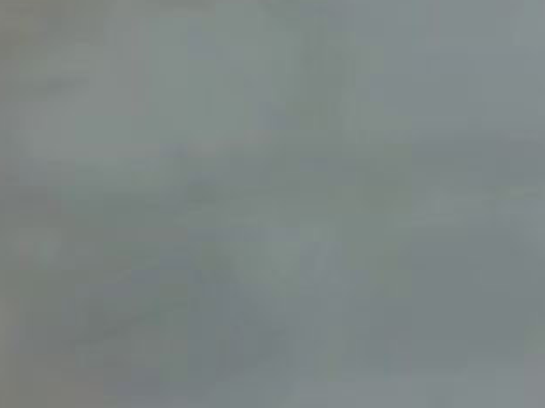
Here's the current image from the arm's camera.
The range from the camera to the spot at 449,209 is 21 inches.
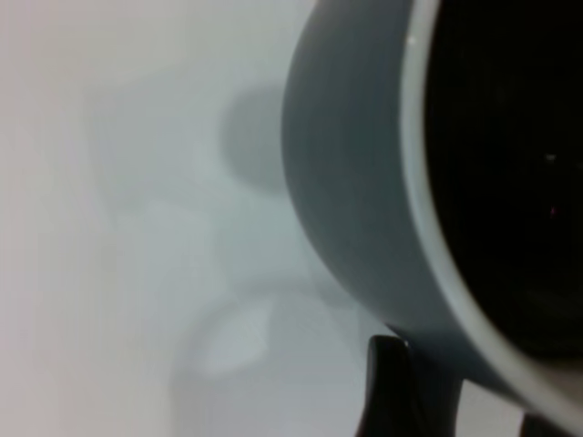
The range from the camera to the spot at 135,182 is 6 inches.
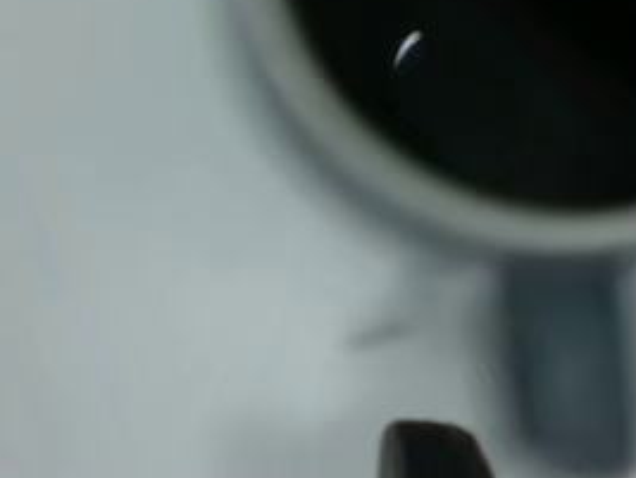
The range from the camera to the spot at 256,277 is 11 inches.
